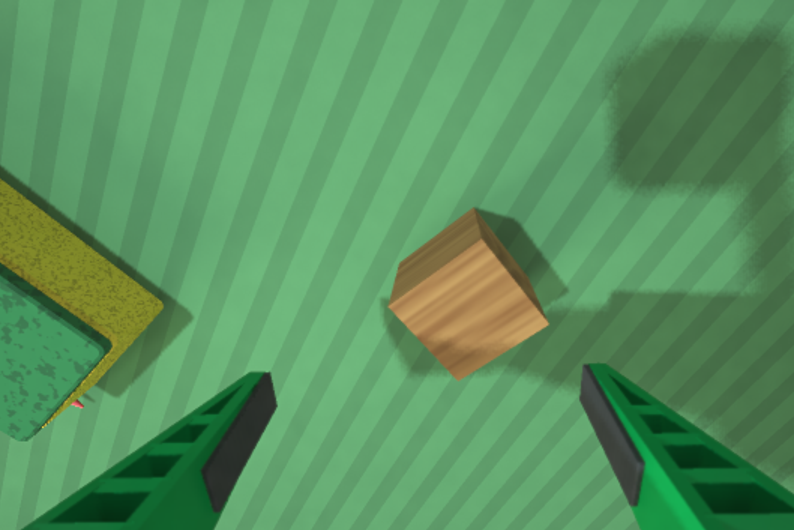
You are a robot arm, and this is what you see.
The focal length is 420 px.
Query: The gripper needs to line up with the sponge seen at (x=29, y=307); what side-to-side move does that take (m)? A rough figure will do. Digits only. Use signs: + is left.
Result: 0.13
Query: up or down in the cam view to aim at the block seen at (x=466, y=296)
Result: up
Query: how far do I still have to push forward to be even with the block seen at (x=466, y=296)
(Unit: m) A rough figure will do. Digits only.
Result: 0.03
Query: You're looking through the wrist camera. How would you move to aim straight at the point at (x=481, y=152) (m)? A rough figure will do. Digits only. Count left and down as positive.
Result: [-0.02, -0.06]
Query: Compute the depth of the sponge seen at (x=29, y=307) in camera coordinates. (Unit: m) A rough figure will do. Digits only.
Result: 0.14
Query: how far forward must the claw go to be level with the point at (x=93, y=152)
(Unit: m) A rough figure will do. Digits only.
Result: 0.07
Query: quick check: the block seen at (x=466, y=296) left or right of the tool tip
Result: right
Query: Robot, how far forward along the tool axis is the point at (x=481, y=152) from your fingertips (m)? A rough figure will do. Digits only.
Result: 0.06
